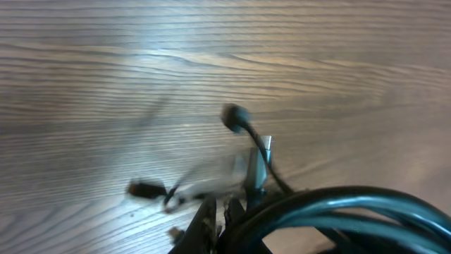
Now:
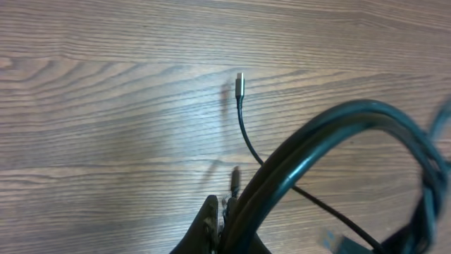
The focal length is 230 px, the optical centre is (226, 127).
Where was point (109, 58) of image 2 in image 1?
out of view
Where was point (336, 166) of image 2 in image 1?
[311, 80]
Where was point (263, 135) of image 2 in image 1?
[238, 33]
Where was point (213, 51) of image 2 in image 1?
out of view
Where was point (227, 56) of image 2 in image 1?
out of view
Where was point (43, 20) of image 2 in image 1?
out of view
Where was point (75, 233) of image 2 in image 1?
out of view
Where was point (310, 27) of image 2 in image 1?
out of view
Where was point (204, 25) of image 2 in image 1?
out of view
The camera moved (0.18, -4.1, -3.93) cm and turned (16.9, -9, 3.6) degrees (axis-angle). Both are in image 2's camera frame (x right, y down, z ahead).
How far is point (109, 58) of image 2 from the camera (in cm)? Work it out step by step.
Same point in image 1: out of view, so can't triangulate
Depth by eye ≈ 27.9 cm
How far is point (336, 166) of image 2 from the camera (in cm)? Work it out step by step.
Same point in image 1: (311, 80)
Lens distortion: small
Corrected for the turn = (311, 80) rotated by (-16.9, 9, -3.6) degrees = (352, 141)
Parallax in y = 141 − 166 = -25 px
Pixels from centre = 141 − 127 = 14 px
Depth = (focal length × move down − pixels from centre × move ahead) / parallax = (230 × (-4.1) − 14 × (-3.93)) / (-25) = (-943 − (-55.02)) / (-25) = -887.98 / (-25) = 35.5 cm
